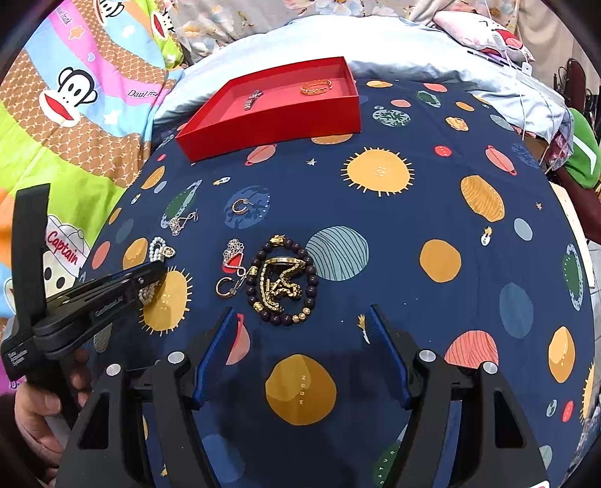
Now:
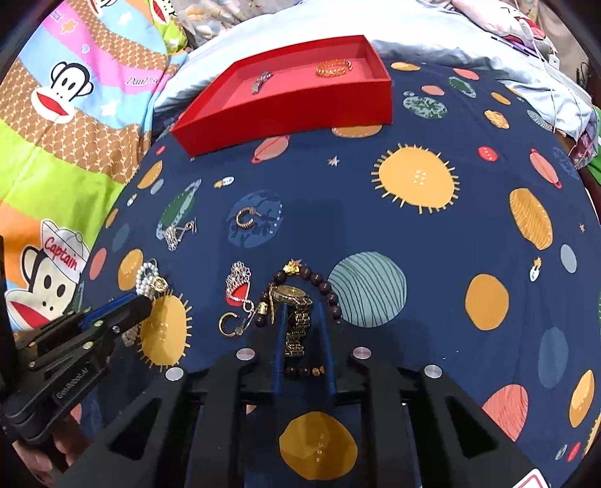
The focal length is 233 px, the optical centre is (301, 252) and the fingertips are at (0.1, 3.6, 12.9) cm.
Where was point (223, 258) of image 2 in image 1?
[220, 237]
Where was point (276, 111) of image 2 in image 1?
[266, 123]
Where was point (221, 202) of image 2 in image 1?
[219, 196]
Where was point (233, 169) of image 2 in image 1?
[229, 170]
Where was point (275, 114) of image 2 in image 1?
[265, 126]
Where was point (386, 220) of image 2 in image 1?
[352, 203]
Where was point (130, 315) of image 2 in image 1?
[151, 271]
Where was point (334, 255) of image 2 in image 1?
[310, 229]
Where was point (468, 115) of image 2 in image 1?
[430, 121]
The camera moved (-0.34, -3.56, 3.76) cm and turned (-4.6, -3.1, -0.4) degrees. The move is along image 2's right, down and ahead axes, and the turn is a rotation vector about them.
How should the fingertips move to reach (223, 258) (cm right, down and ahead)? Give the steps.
Match in image 1: (220, 237)
Lens distortion: small
With the camera's turn undone = (220, 237) rotated by (4.6, 3.1, 0.4) degrees = (233, 218)
Disparity in y = 218 − 258 = -40 px
Pixels from centre = 218 − 252 = -34 px
Depth = (focal length × move down − pixels from centre × move ahead) / disparity = (233 × (-3.56) − (-34) × 3.76) / (-40) = (-829.48 − (-127.84)) / (-40) = -701.64 / (-40) = 17.5 cm
Right of the camera ≈ -6.1 cm
Down from the camera ≈ 0.4 cm
From the fingertips = (right, down, depth) − fingertips = (-6.1, 0.4, 17.5) − (0.1, 3.6, 12.9) = (-6.2, -3.2, 4.6) cm
Between the fingers? no
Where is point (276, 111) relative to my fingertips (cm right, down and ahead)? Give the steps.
Match in image 1: (266, 123)
Lens distortion: large, but it mostly cancels out here
With the camera's turn undone = (266, 123) rotated by (4.6, 3.1, 0.4) degrees = (278, 98)
Disparity in y = 98 − 111 = -13 px
Pixels from centre = 98 − 252 = -154 px
Depth = (focal length × move down − pixels from centre × move ahead) / disparity = (233 × (-3.56) − (-154) × 3.76) / (-13) = (-829.48 − (-579.04)) / (-13) = -250.44 / (-13) = 19.3 cm
Right of the camera ≈ -2.4 cm
Down from the camera ≈ -13.6 cm
From the fingertips = (right, down, depth) − fingertips = (-2.4, -13.6, 19.3) − (0.1, 3.6, 12.9) = (-2.5, -17.2, 6.4) cm
Between the fingers? no
